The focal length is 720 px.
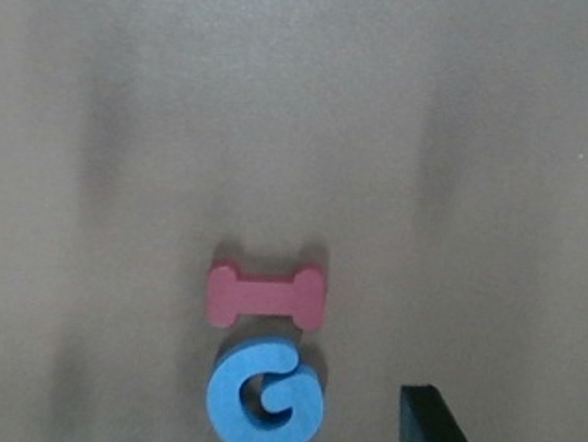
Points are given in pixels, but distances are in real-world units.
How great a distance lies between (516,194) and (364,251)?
0.146 ft

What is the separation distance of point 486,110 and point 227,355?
3.85 inches

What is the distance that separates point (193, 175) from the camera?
198mm

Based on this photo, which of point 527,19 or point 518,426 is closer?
point 527,19

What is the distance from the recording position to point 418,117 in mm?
197

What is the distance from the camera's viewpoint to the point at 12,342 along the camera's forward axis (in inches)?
8.06

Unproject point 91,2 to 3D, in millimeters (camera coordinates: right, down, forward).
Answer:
(-55, -60, 188)

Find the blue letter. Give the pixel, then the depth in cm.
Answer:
[266,402], 20.4 cm

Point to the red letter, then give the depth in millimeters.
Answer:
(266, 296), 199 millimeters

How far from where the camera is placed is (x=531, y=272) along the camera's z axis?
20.6 cm

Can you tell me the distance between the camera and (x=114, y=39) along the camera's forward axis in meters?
0.190

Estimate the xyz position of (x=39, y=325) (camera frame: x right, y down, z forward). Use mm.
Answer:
(-73, 30, 204)

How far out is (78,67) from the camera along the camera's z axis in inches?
7.53

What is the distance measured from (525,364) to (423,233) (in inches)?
1.85

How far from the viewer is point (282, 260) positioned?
20.4 cm

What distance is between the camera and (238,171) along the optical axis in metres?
0.198

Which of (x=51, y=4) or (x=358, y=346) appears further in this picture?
(x=358, y=346)
